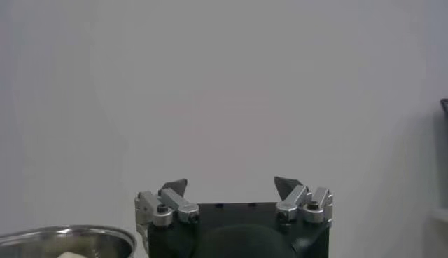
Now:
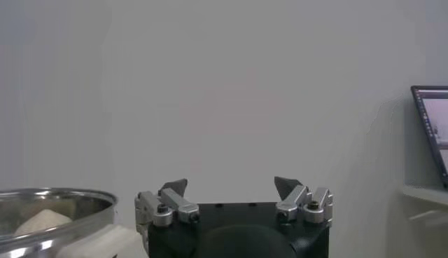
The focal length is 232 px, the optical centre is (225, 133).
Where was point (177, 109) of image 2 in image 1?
[192, 133]
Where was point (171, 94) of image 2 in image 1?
[185, 119]
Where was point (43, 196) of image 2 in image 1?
[65, 234]
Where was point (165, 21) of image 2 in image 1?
[177, 46]
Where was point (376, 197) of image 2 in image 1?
[407, 220]
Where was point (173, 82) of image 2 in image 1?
[188, 107]
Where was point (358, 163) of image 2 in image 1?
[384, 183]
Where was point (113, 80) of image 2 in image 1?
[128, 107]
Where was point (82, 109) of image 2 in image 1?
[100, 137]
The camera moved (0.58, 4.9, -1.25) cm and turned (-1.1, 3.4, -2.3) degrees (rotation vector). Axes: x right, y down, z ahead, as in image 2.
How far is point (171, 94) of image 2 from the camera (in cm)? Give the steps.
Same point in image 1: (185, 119)
Lens distortion: small
With the camera's turn undone = (185, 119) rotated by (1.1, -3.4, 2.3) degrees = (171, 112)
Parallax in y = 112 - 94 = 18 px
Pixels from centre = 112 - 133 = -21 px
Depth = (focal length * move down - pixels from centre * move ahead) / parallax = (232 * 4.9 - (-21) * (-1.25)) / 18 = (1136.8 - 26.25) / 18 = 1110.55 / 18 = 61.7 cm
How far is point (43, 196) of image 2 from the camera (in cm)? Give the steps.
Same point in image 1: (65, 234)
Lens distortion: small
With the camera's turn undone = (65, 234) rotated by (1.1, -3.4, 2.3) degrees = (41, 226)
Parallax in y = 226 - 196 = 30 px
Pixels from centre = 226 - 133 = 93 px
Depth = (focal length * move down - pixels from centre * move ahead) / parallax = (232 * 4.9 - 93 * (-1.25)) / 30 = (1136.8 - (-116.25)) / 30 = 1253.05 / 30 = 41.8 cm
